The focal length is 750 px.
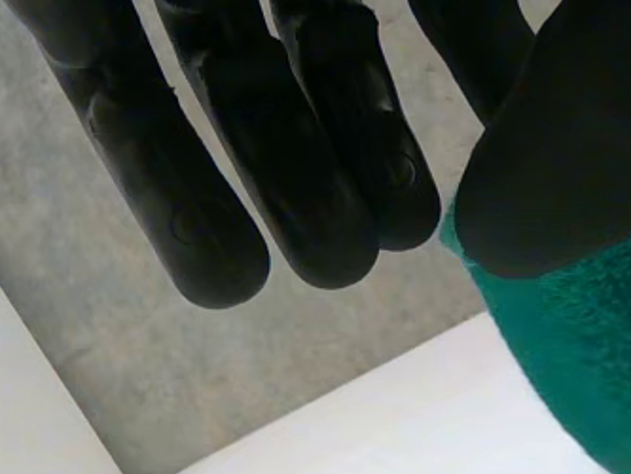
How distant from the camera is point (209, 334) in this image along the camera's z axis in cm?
67.0

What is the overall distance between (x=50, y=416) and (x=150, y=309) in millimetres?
118

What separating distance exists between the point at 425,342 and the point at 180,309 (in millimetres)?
217

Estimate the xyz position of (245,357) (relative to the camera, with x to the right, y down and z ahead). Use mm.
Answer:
(-61, 108, 670)

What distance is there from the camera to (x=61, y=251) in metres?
0.667

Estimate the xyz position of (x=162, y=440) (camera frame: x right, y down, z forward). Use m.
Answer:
(-0.137, 0.184, 0.681)

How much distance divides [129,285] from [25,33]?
21.9 centimetres

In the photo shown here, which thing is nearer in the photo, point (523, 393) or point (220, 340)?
point (523, 393)

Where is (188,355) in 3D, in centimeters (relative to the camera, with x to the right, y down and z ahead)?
(-11.1, 10.6, 67.2)

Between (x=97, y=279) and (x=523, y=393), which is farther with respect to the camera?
(x=97, y=279)

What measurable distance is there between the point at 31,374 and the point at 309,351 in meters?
0.227

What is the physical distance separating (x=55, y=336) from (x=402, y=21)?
15.82 inches

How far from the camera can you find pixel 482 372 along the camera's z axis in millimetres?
512

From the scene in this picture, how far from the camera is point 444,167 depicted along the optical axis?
64.6 centimetres

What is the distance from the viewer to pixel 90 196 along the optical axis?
0.660 meters

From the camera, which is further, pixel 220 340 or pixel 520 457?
pixel 220 340

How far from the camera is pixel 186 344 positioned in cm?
67.1

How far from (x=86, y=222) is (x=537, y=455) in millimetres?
446

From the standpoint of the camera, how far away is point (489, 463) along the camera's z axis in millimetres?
378

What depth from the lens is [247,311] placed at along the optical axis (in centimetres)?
66.6

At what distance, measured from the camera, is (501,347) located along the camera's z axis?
1.763ft
